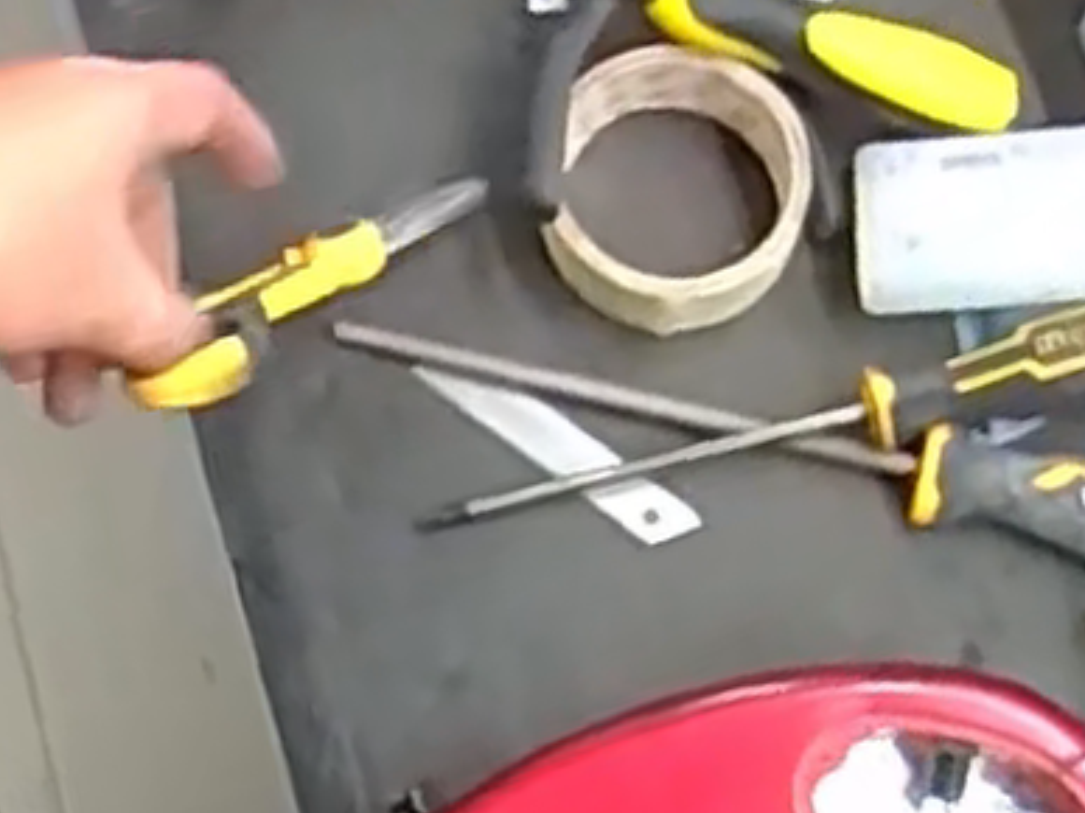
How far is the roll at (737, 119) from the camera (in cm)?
67.3
